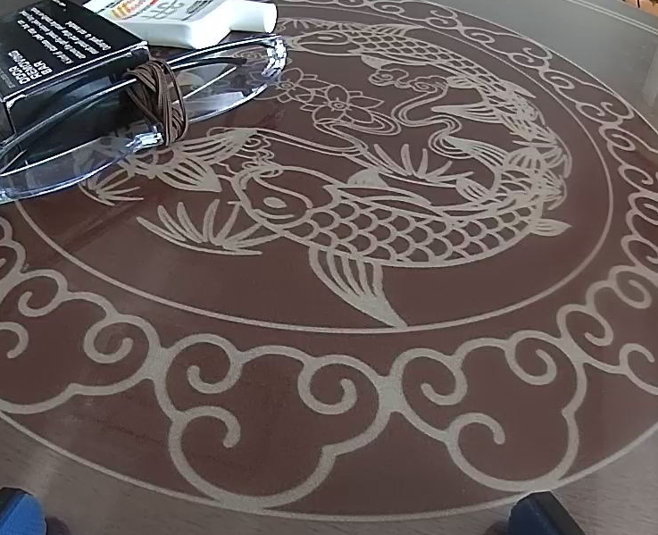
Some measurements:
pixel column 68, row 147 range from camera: 6.8 inches
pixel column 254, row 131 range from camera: 7.6 inches
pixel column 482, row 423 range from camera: 4.9 inches
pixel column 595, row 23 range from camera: 13.8 inches
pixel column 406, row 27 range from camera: 11.2 inches
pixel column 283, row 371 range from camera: 5.0 inches
